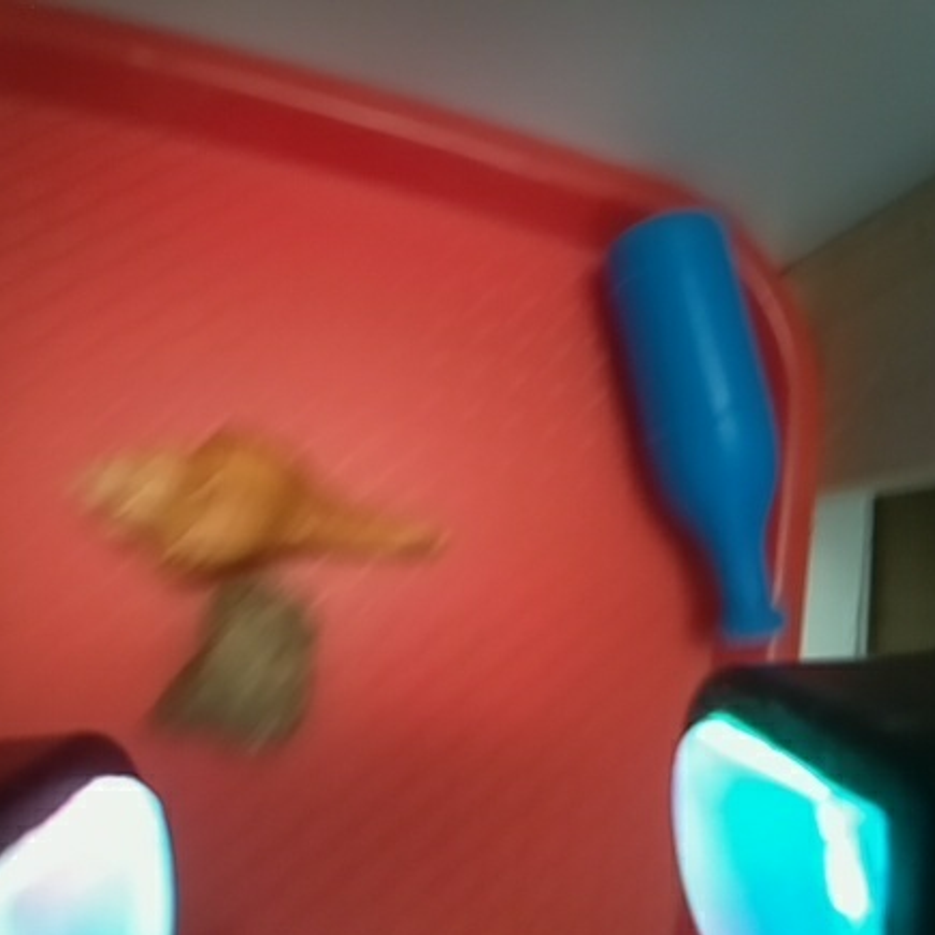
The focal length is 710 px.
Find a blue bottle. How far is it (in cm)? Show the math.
Position in the image: (695, 370)
Edges: (658, 218), (761, 642)
Size in pixels = sqrt((761 - 658)^2 + (642 - 218)^2) = 436 px
True size ≈ 11.3 cm
Depth = focal length * true size / size in pixels = 710 * 11.3 / 436 = 18.4 cm
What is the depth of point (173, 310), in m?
0.17
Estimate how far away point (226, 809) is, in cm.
16.4
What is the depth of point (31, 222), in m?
0.17
